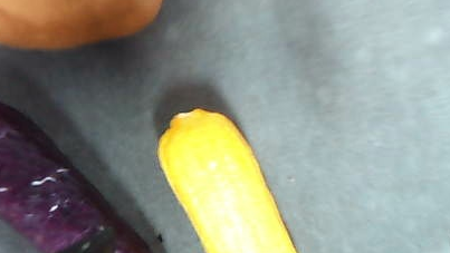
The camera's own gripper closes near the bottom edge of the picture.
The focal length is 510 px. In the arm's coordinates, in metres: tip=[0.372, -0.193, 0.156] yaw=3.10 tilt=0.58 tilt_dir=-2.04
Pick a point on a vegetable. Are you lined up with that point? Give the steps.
Vegetable: pixel (209, 166)
Spot straight below the gripper: (229, 235)
Gap right in the picture ≈ -0.010 m
Gap up in the picture ≈ 0.031 m
Picture right, in the arm's axes = (cos(yaw), sin(yaw)) = (cos(3.10), sin(3.10)) = (-0.999, 0.042)
Picture up, in the arm's axes = (-sin(yaw), cos(yaw)) = (-0.042, -0.999)
Move = gap right · picture right + gap up · picture up = -0.010 · (-0.999, 0.042) + 0.031 · (-0.042, -0.999) = (0.009, -0.031) m
Target = tip + move = (0.372, -0.193) + (0.009, -0.031) = (0.381, -0.224) m
Distance to move = √(0.009² + (-0.031)²) = 0.032 m
Lined up (within 0.02 m)? 0.032 ≥ 0.02, so no
